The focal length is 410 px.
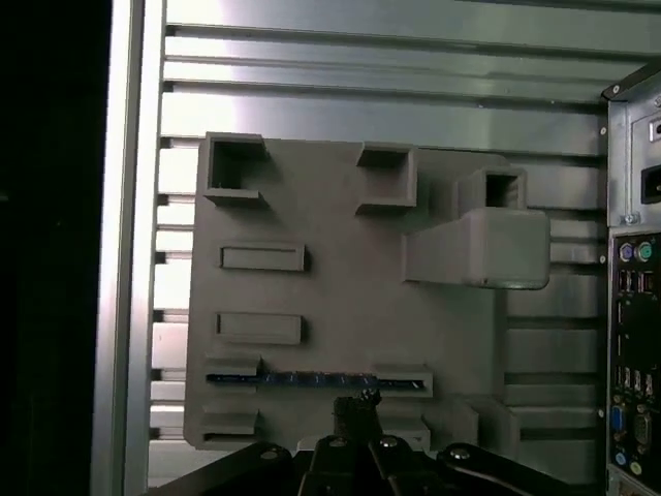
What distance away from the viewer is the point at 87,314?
3.371 feet

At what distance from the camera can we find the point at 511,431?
0.24m

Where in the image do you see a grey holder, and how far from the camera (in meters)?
(352, 288), 0.278 meters

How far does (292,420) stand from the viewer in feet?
0.90

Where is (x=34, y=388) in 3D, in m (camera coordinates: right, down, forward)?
(-0.734, 0.335, 1.009)

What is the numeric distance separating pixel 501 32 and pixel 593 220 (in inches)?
6.06

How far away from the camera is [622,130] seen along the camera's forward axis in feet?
0.95

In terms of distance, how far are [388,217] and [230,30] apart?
17.3 cm

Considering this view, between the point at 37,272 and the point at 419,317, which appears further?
the point at 37,272

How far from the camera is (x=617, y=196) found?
0.29 m

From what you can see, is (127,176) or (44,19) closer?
(127,176)

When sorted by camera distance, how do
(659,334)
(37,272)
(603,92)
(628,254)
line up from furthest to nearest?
1. (37,272)
2. (603,92)
3. (628,254)
4. (659,334)

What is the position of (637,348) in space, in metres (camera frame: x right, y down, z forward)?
(0.197, 0.061, 0.258)

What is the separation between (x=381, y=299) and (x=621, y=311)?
0.533 ft

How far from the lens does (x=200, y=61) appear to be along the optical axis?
0.943 ft

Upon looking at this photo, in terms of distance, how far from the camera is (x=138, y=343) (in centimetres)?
27.6

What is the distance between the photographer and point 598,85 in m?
0.30

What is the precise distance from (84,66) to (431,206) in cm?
114.2

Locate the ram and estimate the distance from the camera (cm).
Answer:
(310, 379), 26.0 cm
